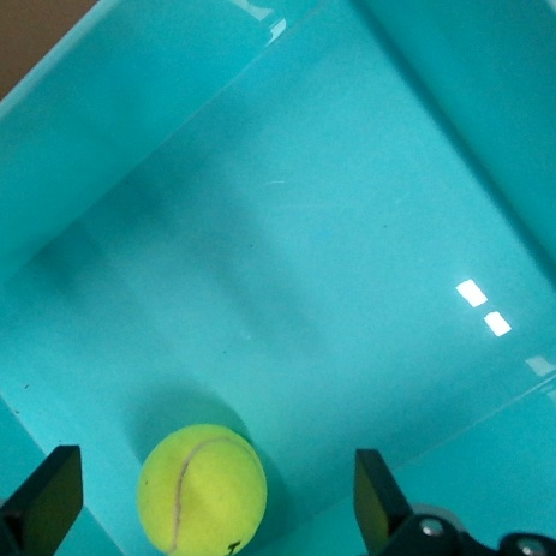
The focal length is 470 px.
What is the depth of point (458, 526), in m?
0.107
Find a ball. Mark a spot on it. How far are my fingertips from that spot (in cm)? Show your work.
Where the fingertips would meet: at (222, 459), depth ≈ 16.4 cm
Ball: at (203, 492), depth ≈ 21.6 cm
Ahead = object depth − fingertip depth = 21.6 − 16.4 = 5.2 cm
Right of the fingertips ≈ -1.2 cm
Down from the fingertips ≈ 3.5 cm
Total distance = √(ahead² + right² + down²) = √(5.2² + (-1.2)² + 3.5²) = 6.4 cm
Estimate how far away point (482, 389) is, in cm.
23.6
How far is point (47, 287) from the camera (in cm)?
26.7
